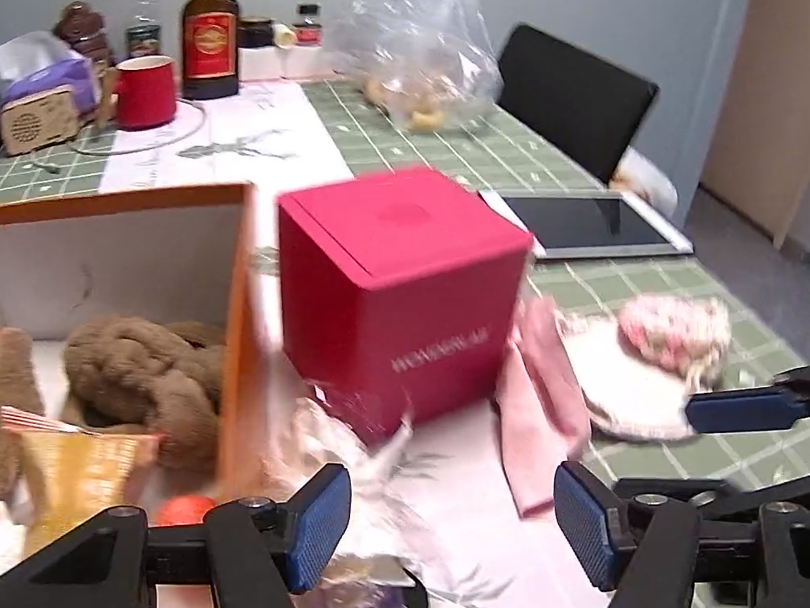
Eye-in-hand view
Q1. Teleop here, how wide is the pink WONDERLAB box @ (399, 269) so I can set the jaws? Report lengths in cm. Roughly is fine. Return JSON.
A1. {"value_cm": 15}

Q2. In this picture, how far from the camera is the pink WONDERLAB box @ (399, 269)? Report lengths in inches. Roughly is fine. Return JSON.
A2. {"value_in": 12}

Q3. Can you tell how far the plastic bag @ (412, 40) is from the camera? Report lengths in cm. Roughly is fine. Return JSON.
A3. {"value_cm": 74}

